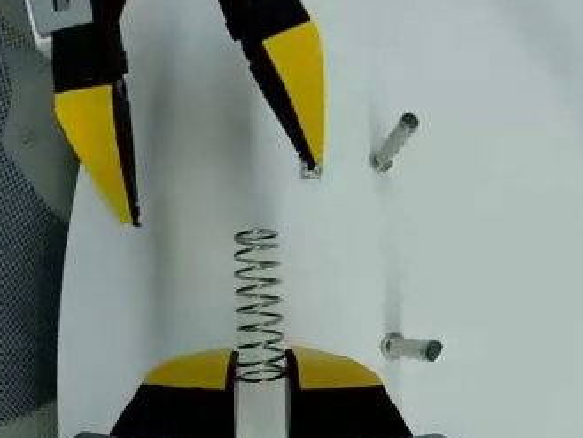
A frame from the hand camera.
Operator: Give me the depth of pixel 298,298. A rough figure will do. Spell it out.
Robot: Twenty-three centimetres
Operator: How far away from the viewer does pixel 215,249 sit? A rough figure will do. Spell it out.
Robot: Twenty-three centimetres
Operator: Please report the distance between the lens and pixel 234,206. A rough figure will do. Spell it out.
Robot: Twenty-four centimetres
Operator: Is pixel 275,204 less than 10 centimetres from the camera?
Robot: No
Operator: For this image, determine the depth of pixel 303,192. A rough figure will do. Spell it out.
Robot: Twenty-five centimetres
